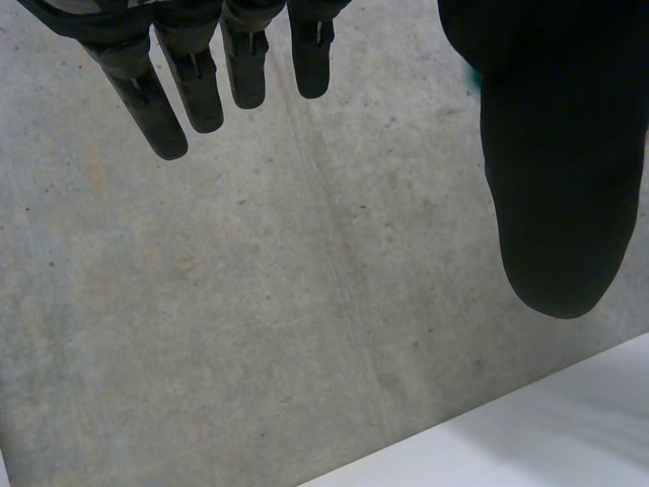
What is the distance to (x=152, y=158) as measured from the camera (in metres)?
0.662

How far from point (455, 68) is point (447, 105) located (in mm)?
82

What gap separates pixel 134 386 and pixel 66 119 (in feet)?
1.454

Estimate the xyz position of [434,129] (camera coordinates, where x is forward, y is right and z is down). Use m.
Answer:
(0.787, 0.216, -0.233)

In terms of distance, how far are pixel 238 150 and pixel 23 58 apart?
36.1 centimetres

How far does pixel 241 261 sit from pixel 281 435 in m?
0.305

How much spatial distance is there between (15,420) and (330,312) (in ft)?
1.662

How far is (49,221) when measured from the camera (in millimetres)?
621

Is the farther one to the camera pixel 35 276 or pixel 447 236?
pixel 447 236

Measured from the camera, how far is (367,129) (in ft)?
2.476

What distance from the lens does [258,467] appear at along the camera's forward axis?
66.2cm

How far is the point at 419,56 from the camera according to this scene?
79.2 centimetres

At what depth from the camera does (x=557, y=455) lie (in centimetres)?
57.5

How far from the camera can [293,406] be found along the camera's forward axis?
68.3cm

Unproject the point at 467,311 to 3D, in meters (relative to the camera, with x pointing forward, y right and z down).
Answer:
(0.772, 0.277, 0.127)

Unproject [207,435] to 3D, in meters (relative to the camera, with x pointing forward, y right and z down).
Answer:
(0.648, -0.193, 0.310)

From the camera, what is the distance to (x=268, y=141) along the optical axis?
710 millimetres

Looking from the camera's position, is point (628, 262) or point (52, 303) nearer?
point (52, 303)

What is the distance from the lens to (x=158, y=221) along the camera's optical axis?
65.8 centimetres

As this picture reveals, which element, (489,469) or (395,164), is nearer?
(489,469)

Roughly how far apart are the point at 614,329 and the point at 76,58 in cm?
115.5
